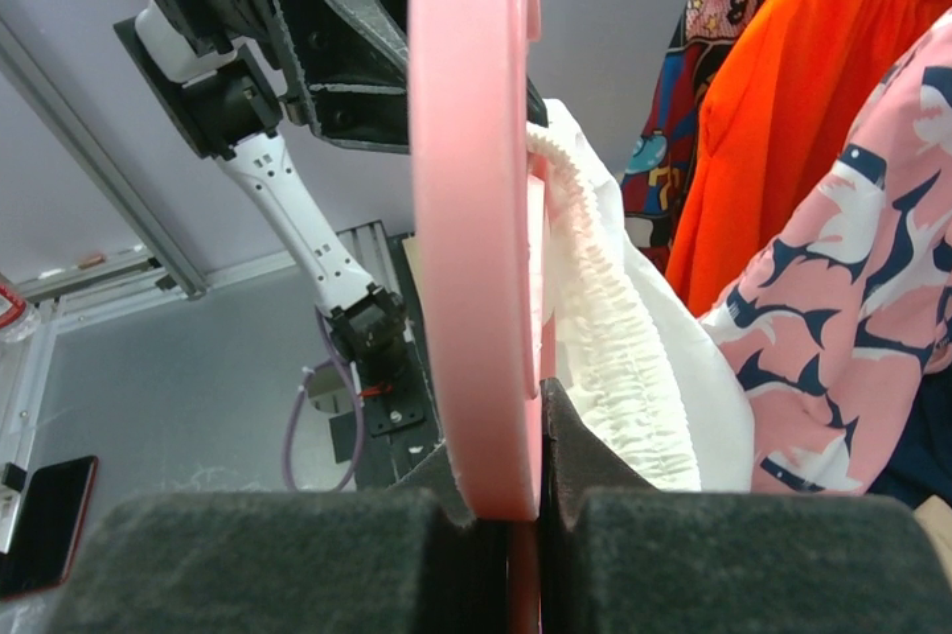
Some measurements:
Estimate the left/right move needed to align the gripper with the shorts at pixel (620, 357). Tell me briefly. About 1.1in to the right.
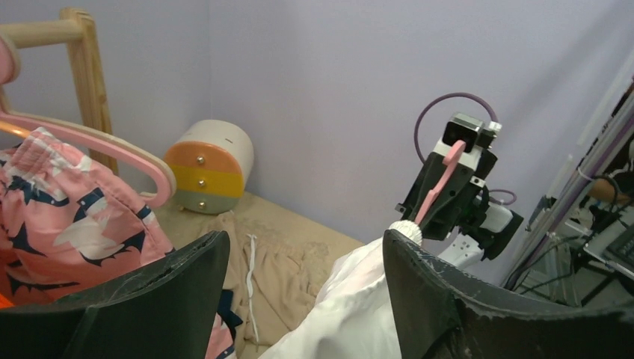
Estimate the left/right move needed to align the gripper with the white fabric at pixel (351, 298). Tell me briefly. About 1.1in to the right.
